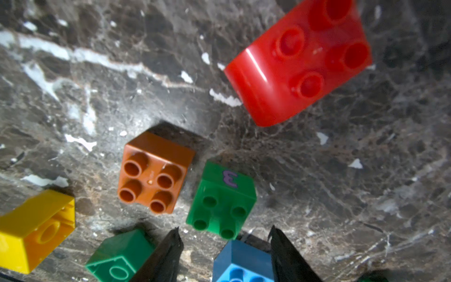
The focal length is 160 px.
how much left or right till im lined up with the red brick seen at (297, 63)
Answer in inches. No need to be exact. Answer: right by 1
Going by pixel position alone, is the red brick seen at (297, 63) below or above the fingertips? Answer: above
